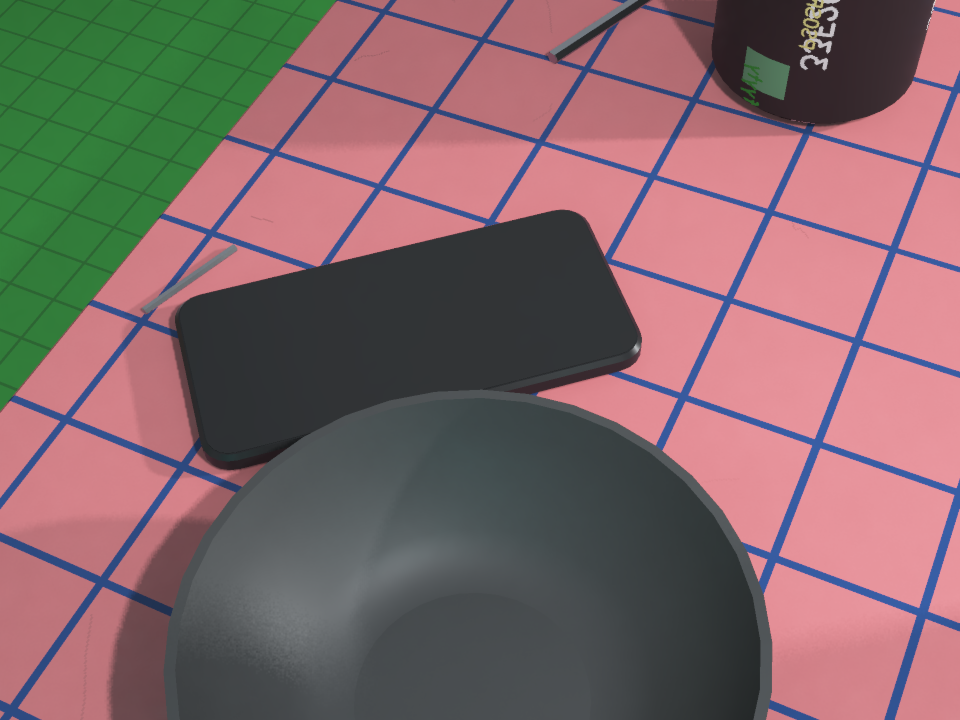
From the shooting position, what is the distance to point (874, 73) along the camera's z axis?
20.42 inches

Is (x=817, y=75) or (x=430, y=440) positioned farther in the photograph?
(x=817, y=75)

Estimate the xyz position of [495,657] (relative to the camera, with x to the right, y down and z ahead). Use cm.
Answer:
(0.4, 8.6, 40.7)

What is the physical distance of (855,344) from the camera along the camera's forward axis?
1.567ft

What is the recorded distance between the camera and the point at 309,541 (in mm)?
411

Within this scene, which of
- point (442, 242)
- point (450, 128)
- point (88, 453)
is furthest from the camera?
point (450, 128)

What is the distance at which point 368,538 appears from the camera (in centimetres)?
42.0

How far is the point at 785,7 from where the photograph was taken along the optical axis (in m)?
0.500

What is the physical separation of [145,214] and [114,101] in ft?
0.683

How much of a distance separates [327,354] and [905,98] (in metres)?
0.251

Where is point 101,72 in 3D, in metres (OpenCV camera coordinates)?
(-0.486, -0.369, 1.816)

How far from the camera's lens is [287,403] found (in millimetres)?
459

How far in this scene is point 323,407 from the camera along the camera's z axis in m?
0.458

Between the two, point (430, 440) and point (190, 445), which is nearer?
point (430, 440)

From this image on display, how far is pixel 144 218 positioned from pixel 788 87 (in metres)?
1.241

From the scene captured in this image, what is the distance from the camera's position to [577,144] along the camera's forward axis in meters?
0.540

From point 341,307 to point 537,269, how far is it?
6.9 cm
